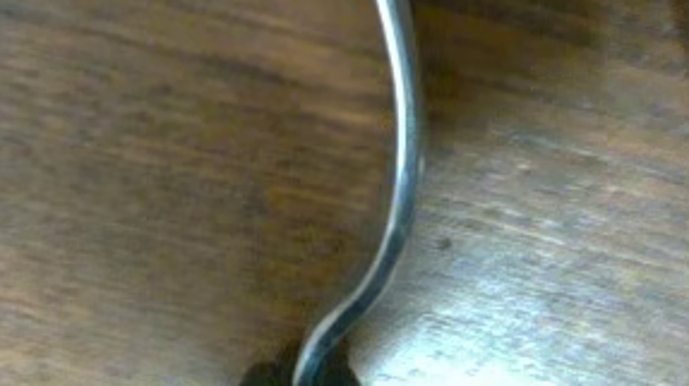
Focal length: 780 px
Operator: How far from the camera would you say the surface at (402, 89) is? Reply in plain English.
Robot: Depth: 8.6 cm.
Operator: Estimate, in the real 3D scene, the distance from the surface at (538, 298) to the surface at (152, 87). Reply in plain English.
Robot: Straight line: 5.2 cm.
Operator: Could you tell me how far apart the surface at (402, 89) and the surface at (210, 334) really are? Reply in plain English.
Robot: Roughly 3.8 cm in a straight line.
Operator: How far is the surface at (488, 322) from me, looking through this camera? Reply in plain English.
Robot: 9.7 cm from the camera.
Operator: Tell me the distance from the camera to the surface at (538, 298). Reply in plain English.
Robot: Depth: 9.6 cm.
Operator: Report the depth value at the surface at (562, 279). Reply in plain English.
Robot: The camera is 9.5 cm from the surface at (562, 279).
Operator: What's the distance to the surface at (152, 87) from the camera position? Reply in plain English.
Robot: The camera is 8.5 cm from the surface at (152, 87).
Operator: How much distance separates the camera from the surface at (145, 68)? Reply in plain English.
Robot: That's 8.4 cm.
